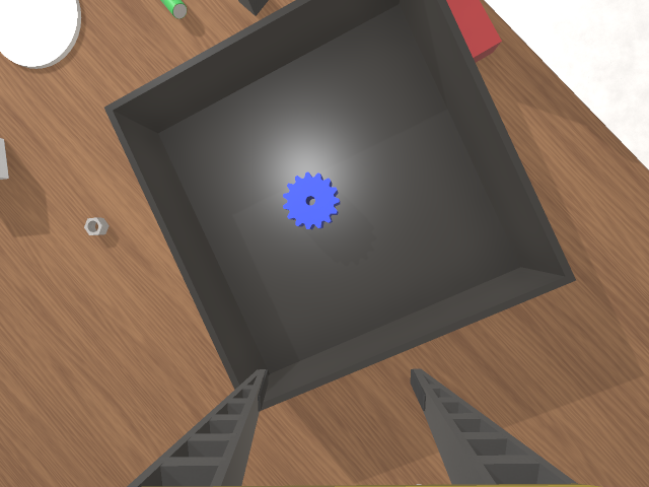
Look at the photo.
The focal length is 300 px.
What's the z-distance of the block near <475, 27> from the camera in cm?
It's about 24.1 cm away.
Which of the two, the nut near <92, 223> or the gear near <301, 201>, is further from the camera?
I'd go with the nut.
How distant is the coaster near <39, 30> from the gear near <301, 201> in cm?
It's about 30.4 cm.
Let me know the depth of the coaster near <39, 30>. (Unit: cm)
Approximately 28.7 cm.
